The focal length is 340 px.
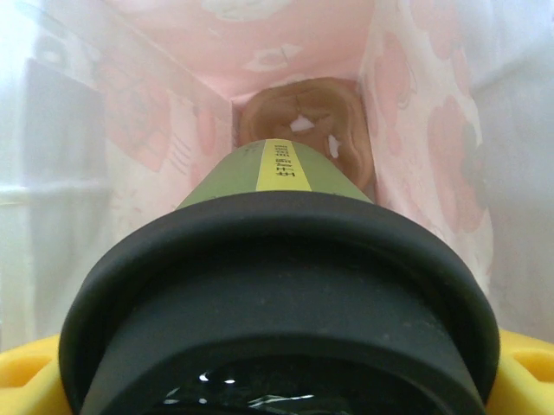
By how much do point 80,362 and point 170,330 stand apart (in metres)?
0.035

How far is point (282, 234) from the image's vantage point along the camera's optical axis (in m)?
0.054

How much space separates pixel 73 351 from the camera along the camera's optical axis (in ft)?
0.210

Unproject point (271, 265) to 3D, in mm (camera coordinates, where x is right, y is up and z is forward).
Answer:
(0, -9, 53)

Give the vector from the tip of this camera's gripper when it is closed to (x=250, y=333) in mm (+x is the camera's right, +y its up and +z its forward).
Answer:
(-4, 19, -48)

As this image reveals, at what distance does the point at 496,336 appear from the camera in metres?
0.061

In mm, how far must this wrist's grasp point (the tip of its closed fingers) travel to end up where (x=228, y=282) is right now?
48

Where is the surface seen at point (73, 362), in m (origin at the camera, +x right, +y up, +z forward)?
(-0.041, -0.032, 0.069)

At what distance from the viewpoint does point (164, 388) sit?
4.9 centimetres

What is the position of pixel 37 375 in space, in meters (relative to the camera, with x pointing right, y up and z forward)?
(-0.044, -0.032, 0.063)

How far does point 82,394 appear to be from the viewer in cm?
5.7

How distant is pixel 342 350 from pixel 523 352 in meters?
0.048

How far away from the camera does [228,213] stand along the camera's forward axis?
5.3cm

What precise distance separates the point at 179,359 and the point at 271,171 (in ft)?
0.183

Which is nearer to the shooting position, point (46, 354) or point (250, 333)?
point (250, 333)

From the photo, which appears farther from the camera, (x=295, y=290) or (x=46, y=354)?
(x=46, y=354)

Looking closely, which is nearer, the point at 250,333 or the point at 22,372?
the point at 250,333

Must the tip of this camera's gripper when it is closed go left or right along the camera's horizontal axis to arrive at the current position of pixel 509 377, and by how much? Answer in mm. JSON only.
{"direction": "right", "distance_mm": 42}

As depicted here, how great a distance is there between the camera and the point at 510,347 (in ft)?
0.230

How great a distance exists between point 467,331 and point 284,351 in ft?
0.129

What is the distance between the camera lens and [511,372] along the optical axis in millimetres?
63

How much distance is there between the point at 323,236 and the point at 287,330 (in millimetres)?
17

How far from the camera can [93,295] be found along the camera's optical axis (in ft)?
0.187
